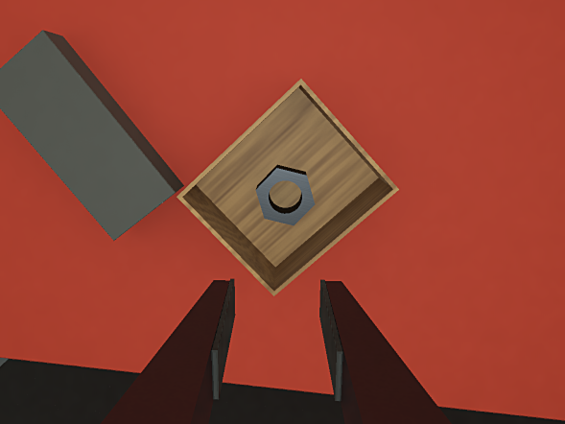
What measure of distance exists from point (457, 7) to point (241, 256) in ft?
0.759

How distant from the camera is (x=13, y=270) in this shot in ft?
1.253

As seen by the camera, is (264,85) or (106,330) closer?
(264,85)

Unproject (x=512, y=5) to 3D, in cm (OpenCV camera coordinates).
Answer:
(16.1, -14.5, 33.6)

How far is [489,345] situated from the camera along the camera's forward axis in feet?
1.295

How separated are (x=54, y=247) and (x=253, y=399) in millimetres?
656

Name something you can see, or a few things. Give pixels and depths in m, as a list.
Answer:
- block [82, 132]: 0.326 m
- bin [296, 149]: 0.356 m
- nut [279, 211]: 0.350 m

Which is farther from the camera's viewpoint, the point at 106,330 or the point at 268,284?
the point at 106,330

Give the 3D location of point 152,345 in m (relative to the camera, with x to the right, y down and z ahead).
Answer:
(-0.110, 0.113, 0.396)

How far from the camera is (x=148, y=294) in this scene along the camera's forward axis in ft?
1.267

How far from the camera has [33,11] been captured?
338mm

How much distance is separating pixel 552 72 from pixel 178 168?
0.282 m

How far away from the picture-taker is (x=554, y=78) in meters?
0.347

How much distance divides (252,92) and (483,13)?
0.172 metres

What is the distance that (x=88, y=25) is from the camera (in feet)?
1.114

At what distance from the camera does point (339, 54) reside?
344 mm

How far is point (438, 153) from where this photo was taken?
0.360 meters

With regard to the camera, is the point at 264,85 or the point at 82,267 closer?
the point at 264,85
